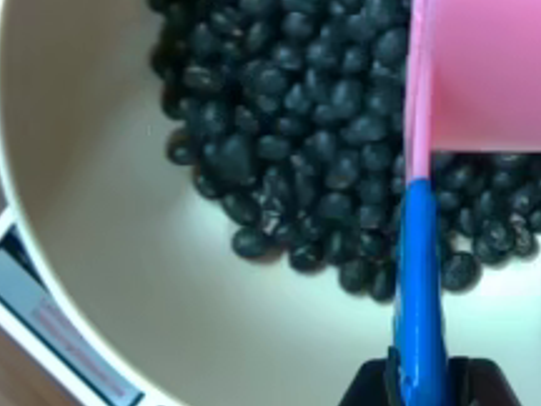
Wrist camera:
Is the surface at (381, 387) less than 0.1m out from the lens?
Yes

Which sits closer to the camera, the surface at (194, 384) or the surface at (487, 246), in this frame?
The surface at (194, 384)

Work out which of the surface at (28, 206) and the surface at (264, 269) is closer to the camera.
The surface at (28, 206)

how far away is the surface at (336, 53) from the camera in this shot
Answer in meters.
0.207m

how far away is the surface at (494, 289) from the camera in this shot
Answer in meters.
0.219m

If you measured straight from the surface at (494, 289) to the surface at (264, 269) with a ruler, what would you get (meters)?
0.064m

